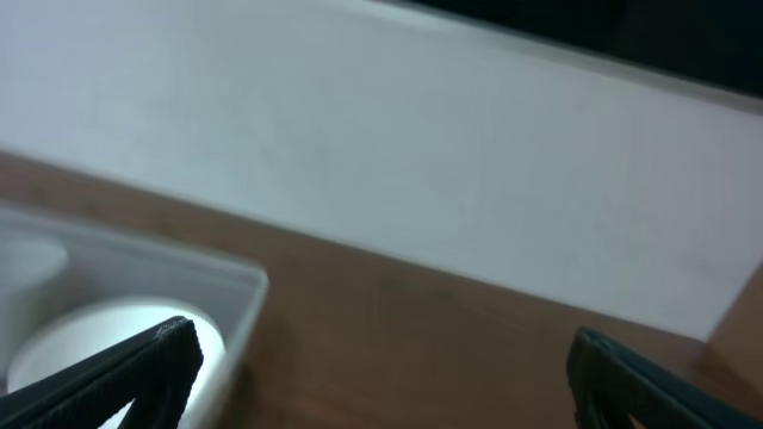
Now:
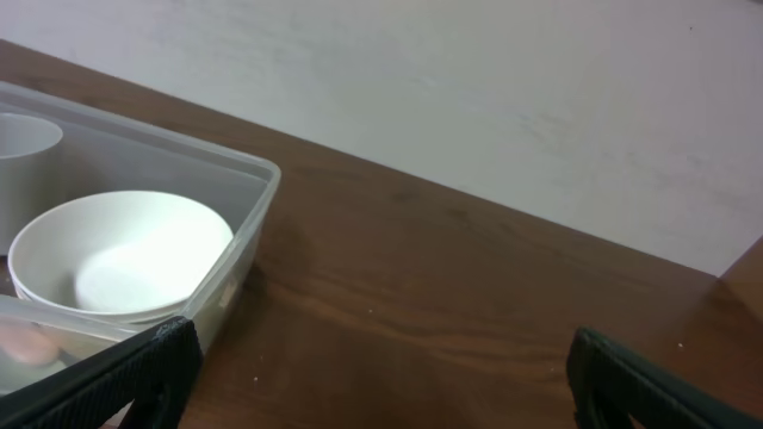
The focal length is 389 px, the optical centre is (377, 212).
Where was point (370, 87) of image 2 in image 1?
[352, 181]
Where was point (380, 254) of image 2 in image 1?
[368, 345]
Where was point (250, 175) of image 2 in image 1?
[238, 282]
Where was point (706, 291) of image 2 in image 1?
[694, 358]
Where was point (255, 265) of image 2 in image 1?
[246, 370]
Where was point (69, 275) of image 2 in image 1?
hidden
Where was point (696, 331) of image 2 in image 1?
hidden
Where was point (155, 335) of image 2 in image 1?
on the gripper
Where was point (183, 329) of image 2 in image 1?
on the gripper
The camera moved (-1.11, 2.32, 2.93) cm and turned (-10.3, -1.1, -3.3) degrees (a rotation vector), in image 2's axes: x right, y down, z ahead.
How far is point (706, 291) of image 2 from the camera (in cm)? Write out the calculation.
Match in image 1: (694, 358)
Lens distortion: small
Corrected for the turn = (694, 358) rotated by (10.3, 1.1, 3.3) degrees = (683, 301)
Parallax in x = 683 − 706 = -23 px
Pixels from centre = 683 − 377 = 306 px
Depth = (focal length × move right − pixels from centre × move ahead) ÷ parallax = (389 × (-1.11) − 306 × 2.93) ÷ (-23) = (-431.79 − 896.58) ÷ (-23) = -1328.37 ÷ (-23) = 57.8 cm
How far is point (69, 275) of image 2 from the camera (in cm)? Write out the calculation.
Match in image 1: hidden, so can't triangulate
Estimated depth ≈ 24.2 cm
